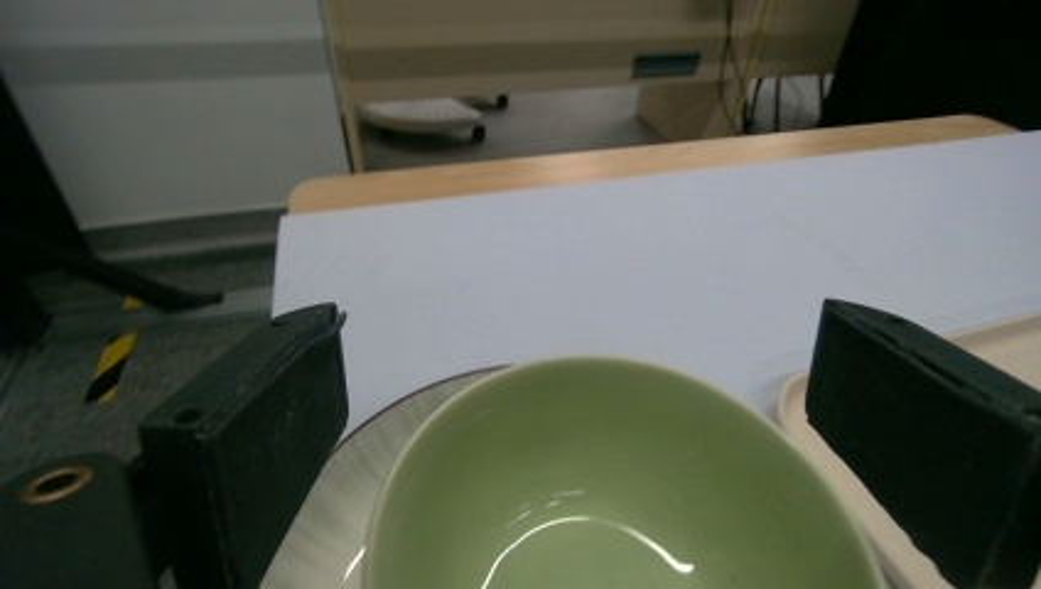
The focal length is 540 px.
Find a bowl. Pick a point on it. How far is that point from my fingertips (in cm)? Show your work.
Where the fingertips would meet: pixel (566, 330), depth ≈ 11.4 cm
Bowl: pixel (615, 484), depth ≈ 18.7 cm
Forward = object depth - fingertip depth = 18.7 - 11.4 = 7.3 cm
Right of the fingertips ≈ 2.4 cm
Down from the fingertips ≈ 5.9 cm
Distance = √(forward² + right² + down²) = √(7.3² + 2.4² + 5.9²) = 9.7 cm
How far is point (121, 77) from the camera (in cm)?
110.2
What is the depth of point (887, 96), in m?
1.301
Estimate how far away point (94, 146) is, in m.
1.163
